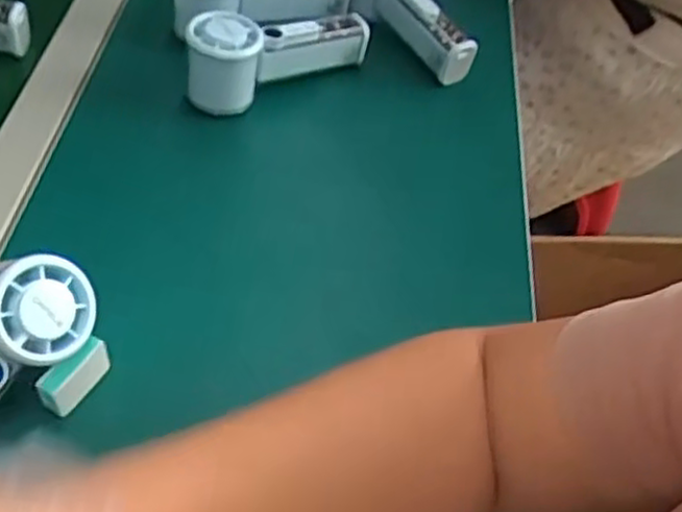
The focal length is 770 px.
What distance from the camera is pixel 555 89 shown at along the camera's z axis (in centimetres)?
90.8

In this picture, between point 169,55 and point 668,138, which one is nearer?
point 169,55

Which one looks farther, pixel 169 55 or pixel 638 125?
pixel 638 125

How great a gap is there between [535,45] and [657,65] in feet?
0.444

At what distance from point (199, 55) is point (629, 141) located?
60.7 centimetres

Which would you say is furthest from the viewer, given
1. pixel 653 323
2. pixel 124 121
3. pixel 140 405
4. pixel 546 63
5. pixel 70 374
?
pixel 546 63

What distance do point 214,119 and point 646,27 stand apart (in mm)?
534

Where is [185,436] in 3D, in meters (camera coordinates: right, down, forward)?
(-0.062, 0.072, 0.304)

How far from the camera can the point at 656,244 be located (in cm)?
100.1

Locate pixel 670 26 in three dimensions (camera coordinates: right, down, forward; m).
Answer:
(0.355, -0.248, 0.847)

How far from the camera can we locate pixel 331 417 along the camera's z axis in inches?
12.98

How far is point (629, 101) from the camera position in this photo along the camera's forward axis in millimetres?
870

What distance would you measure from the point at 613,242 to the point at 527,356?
0.690m

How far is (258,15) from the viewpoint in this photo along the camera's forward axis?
623mm

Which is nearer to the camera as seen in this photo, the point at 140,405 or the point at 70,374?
the point at 70,374

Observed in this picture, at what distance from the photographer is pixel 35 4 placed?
937 millimetres

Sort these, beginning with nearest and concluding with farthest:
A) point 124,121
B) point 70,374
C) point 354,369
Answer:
point 354,369
point 70,374
point 124,121

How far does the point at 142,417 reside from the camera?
2.506 feet

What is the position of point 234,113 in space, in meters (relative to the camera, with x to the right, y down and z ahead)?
(-0.082, -0.109, 0.587)

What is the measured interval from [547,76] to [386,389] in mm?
658

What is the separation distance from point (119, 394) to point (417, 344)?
454 mm

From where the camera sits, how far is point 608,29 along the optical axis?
2.858 feet

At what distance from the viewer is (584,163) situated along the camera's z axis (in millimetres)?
971
